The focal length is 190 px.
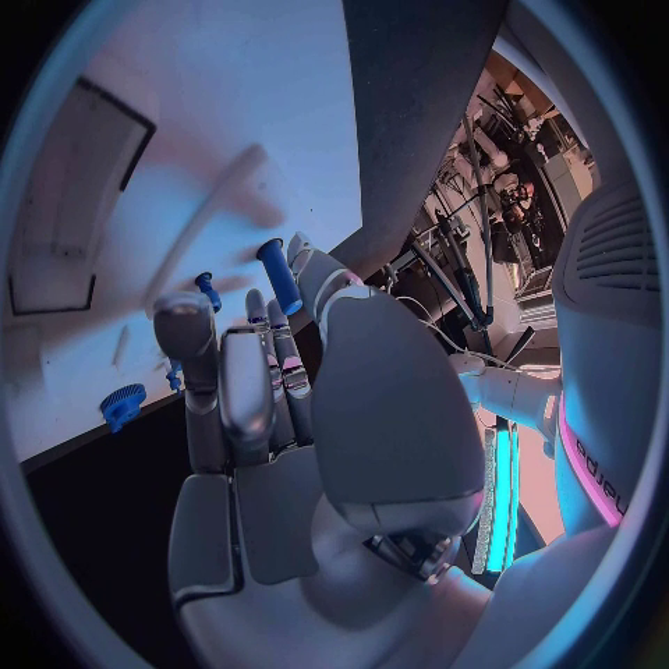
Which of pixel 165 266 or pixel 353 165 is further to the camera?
pixel 353 165

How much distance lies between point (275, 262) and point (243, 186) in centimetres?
4.9

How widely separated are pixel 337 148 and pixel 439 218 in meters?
0.59

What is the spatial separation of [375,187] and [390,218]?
0.344 feet

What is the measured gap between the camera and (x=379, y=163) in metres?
0.13

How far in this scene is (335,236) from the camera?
189mm

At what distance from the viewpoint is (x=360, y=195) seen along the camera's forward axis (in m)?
0.15

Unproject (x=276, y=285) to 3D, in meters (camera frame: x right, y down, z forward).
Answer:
(-0.034, -0.025, 0.117)

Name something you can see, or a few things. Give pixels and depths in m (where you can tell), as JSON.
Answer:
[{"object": "gear", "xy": [121, 403]}, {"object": "blue peg", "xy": [279, 273], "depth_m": 0.117}, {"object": "small blue pin", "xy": [205, 289]}]

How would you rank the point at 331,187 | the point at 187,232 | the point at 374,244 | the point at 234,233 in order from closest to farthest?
the point at 187,232 → the point at 234,233 → the point at 331,187 → the point at 374,244

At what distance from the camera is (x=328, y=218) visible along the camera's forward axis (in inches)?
5.91

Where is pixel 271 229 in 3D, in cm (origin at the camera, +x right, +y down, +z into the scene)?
(-3.8, -5.4, 11.3)

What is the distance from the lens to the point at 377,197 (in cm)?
17.2

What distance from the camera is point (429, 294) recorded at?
1.30 metres

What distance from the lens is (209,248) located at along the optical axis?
8.9 cm

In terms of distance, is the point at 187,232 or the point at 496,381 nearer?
the point at 187,232

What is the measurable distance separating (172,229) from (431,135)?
0.664 ft

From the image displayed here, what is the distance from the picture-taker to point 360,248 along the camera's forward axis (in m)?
0.28
